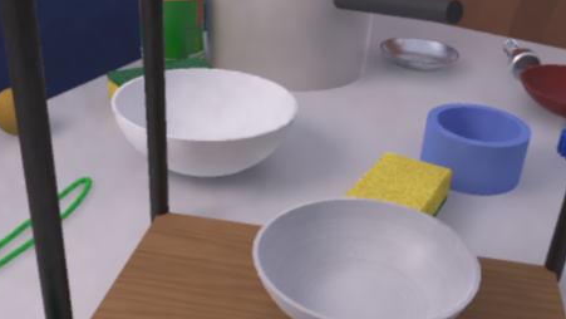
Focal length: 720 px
> From the camera's point of view, is the spot at (x=385, y=305) or the bolt at (x=518, y=58) farther away?
Probably the bolt at (x=518, y=58).
> Which one is farther, camera-wise: the spot at (x=335, y=253) or the spot at (x=221, y=187)?
The spot at (x=221, y=187) is deeper.
> Which is closer to the camera if you compare the spot at (x=285, y=225) and the spot at (x=492, y=151)?
It looks like the spot at (x=285, y=225) is nearer.
> Guess how far the spot at (x=19, y=246) is from the lens.
Depth: 51.0 centimeters.
> Checking: how far is the bolt at (x=518, y=58) from the spot at (x=492, y=151)?
Close to 31.7 centimeters.
> Where along the depth axis is the spot at (x=272, y=192), counting from the camera?
About 60.6 centimeters.
> what is distance between the spot at (x=221, y=187) and the spot at (x=19, y=246)
16.9 centimeters
> I want to know how far the spot at (x=272, y=192) is from the spot at (x=285, y=225).
That's roughly 13.0 centimeters.
